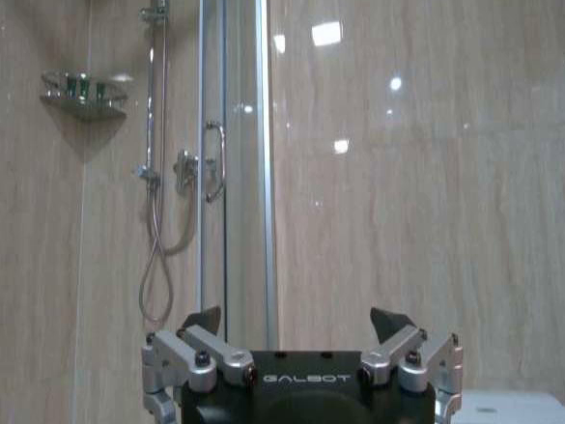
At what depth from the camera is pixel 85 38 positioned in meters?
1.34

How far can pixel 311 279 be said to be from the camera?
1.08m

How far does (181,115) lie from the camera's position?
1.27 meters

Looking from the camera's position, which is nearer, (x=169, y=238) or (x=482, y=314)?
(x=482, y=314)

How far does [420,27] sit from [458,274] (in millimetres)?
648

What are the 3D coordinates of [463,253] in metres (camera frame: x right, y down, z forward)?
(0.572, 0.098, 0.990)

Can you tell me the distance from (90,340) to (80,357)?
0.06 metres

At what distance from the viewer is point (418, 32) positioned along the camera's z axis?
43.25 inches

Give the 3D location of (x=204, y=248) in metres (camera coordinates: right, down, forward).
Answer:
(-0.183, 0.064, 0.729)

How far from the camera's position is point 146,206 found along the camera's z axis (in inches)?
49.81

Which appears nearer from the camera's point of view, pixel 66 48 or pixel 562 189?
pixel 562 189

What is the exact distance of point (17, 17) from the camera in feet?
3.51

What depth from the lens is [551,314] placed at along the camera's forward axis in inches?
36.04

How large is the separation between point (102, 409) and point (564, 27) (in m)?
1.87

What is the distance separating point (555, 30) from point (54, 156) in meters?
1.79

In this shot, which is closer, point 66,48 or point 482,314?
point 482,314

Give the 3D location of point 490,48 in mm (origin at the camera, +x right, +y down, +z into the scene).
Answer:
(684, -403, 1028)

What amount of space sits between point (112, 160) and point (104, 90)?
8.52 inches

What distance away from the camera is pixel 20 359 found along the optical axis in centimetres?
104.9

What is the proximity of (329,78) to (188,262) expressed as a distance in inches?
29.02

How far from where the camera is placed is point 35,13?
112.6cm
